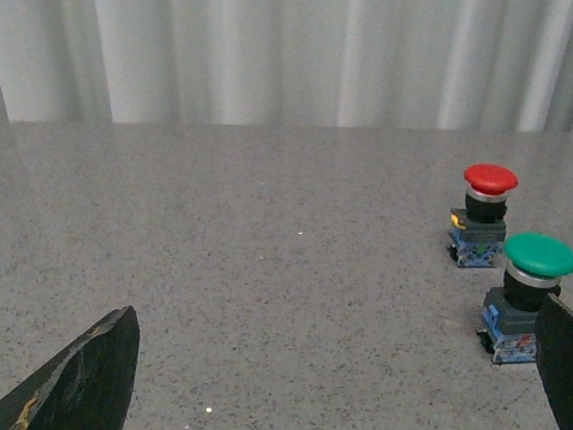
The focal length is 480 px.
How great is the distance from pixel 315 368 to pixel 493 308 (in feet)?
0.380

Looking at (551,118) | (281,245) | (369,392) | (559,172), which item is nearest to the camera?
(369,392)

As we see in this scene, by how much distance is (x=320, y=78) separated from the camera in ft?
2.163

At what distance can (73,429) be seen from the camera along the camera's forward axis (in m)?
0.074

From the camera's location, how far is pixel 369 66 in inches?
25.42

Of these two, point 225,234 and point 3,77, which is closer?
point 225,234

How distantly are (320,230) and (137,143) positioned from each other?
317mm

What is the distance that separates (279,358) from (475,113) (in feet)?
1.716

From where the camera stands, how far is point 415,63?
2.142 feet

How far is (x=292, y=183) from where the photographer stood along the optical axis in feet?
1.722

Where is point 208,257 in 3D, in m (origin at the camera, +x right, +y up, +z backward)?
(-0.064, -0.035, -0.395)

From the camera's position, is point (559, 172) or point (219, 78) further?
point (219, 78)

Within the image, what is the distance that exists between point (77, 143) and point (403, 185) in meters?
0.420

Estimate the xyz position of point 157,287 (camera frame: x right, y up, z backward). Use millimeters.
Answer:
(-97, -55, -361)

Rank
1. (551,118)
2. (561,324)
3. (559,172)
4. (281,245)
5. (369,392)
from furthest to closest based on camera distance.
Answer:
(551,118) → (559,172) → (281,245) → (369,392) → (561,324)

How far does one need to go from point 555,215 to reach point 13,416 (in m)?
0.504

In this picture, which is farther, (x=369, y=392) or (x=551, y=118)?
(x=551, y=118)

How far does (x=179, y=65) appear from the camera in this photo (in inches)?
26.32

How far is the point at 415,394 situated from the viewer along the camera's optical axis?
0.904 ft

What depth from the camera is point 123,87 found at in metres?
0.675

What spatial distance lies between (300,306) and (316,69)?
410 millimetres

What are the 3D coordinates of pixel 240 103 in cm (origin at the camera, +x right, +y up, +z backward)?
(-6.5, 15.8, -68.2)

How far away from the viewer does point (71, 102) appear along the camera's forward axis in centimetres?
70.1
